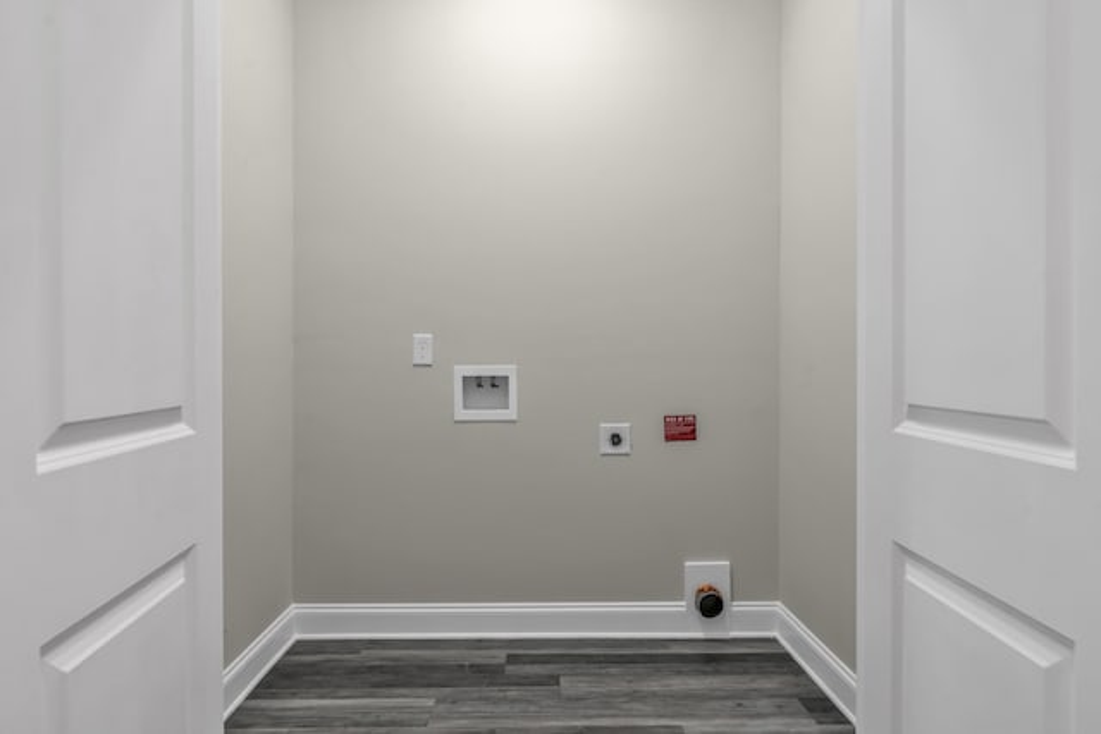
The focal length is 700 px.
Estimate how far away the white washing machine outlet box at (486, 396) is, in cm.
248.4
